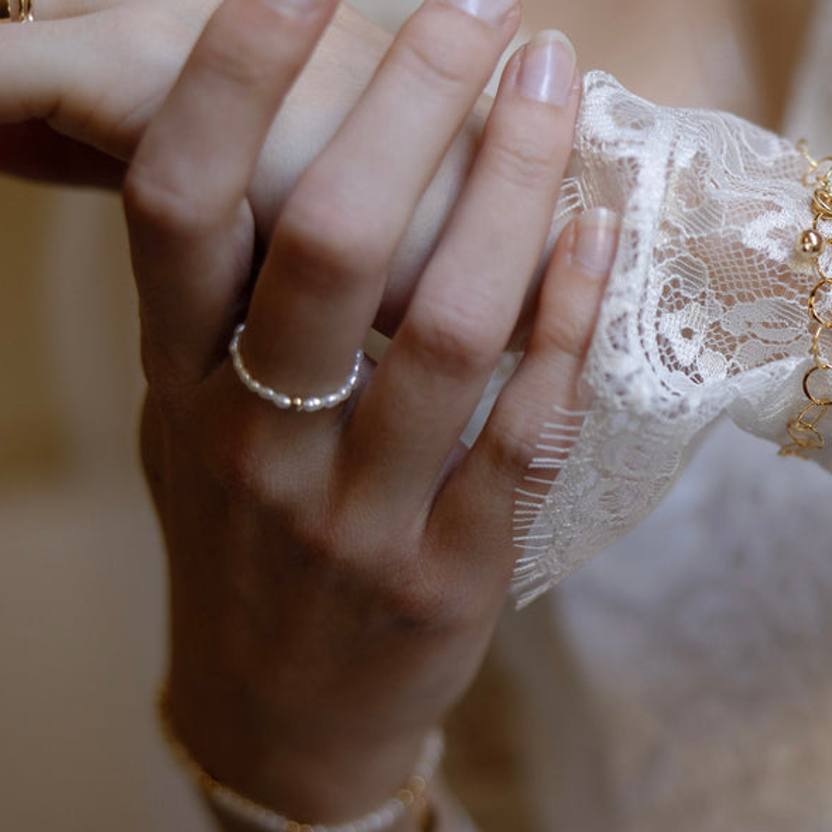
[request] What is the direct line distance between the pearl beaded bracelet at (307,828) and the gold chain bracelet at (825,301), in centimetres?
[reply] 16.6 cm
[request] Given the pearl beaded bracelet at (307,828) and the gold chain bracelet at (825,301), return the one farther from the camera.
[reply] the pearl beaded bracelet
